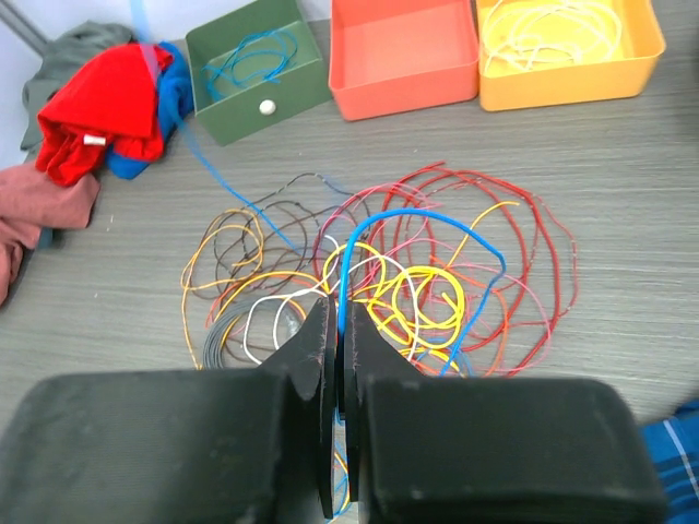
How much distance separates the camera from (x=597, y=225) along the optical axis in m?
0.43

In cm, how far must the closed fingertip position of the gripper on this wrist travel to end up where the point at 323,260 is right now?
34.9

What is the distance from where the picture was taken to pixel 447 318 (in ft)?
1.42

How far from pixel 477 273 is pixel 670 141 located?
251 millimetres

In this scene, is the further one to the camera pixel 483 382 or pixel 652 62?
pixel 652 62

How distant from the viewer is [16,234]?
1.886 ft

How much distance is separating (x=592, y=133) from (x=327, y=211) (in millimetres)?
315

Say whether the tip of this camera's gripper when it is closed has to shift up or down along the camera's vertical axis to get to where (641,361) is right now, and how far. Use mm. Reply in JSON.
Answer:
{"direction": "down", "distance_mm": 71}

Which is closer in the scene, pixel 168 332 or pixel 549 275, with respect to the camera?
pixel 549 275

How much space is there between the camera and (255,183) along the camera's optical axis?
0.57 metres

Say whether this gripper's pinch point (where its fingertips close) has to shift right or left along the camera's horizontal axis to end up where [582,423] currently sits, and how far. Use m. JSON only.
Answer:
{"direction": "right", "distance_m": 0.020}

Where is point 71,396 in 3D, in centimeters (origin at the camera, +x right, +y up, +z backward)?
(-2.2, -1.1, -3.3)

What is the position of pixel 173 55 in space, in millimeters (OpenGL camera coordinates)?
(-282, 327, -672)

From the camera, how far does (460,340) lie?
414mm

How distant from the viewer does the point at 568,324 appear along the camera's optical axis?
0.40 m

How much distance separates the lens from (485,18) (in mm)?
578

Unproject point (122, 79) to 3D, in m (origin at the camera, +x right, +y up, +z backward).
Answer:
(-0.329, 0.263, -0.611)

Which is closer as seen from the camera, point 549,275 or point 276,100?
point 549,275

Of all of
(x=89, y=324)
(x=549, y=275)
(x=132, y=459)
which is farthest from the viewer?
(x=89, y=324)

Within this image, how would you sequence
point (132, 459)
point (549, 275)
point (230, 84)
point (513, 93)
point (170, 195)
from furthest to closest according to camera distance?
point (230, 84) → point (170, 195) → point (513, 93) → point (549, 275) → point (132, 459)

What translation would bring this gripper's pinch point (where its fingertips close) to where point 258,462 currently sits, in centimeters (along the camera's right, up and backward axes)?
(-0.4, 0.2, 11.6)

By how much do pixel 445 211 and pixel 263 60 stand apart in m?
0.40

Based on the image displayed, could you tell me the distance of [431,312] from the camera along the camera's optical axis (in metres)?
0.44

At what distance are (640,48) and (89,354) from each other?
2.460ft

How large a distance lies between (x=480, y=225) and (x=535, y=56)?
24.5cm

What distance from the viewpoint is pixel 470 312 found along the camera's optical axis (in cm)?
43.0

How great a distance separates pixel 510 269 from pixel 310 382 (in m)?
0.40
